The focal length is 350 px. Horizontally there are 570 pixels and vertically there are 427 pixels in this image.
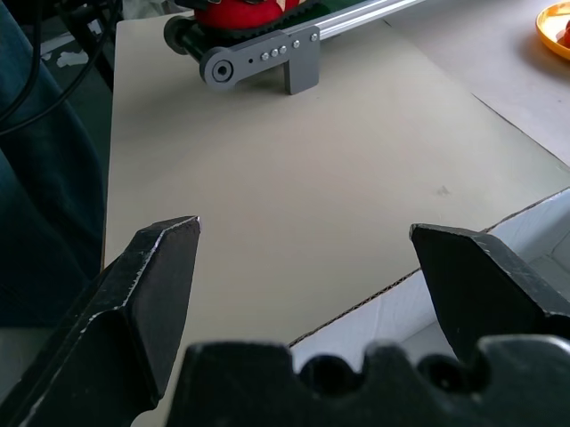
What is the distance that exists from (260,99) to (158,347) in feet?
1.20

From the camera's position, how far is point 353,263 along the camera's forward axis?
0.825 feet

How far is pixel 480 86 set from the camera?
39.2 cm

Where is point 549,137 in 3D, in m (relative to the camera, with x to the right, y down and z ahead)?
(0.253, -0.072, 0.329)

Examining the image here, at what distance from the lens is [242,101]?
15.61 inches

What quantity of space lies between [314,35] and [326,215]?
20.0cm

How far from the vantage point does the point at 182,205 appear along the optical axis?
11.92 inches

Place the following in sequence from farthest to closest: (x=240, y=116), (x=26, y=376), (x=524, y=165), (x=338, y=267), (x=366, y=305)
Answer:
(x=240, y=116) → (x=524, y=165) → (x=338, y=267) → (x=366, y=305) → (x=26, y=376)

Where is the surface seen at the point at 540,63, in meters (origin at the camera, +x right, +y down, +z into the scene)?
(0.307, -0.178, 0.414)

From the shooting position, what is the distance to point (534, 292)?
6.1 centimetres

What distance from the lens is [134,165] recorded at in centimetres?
34.3

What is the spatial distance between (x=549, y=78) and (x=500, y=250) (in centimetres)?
44.1

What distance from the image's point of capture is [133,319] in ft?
0.19

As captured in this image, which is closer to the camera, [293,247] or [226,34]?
[293,247]

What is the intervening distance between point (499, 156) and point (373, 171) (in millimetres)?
117

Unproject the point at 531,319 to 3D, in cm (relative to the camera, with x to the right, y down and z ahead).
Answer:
(4.3, 1.8, 6.0)

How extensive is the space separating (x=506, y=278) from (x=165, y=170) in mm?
314

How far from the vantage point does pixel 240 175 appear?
0.32 meters

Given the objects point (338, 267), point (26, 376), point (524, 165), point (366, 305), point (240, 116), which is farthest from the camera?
point (240, 116)

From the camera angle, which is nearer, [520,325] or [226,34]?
[520,325]

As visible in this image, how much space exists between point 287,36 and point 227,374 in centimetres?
35.6

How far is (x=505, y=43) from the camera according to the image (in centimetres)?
45.1

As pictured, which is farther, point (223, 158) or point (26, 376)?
point (223, 158)
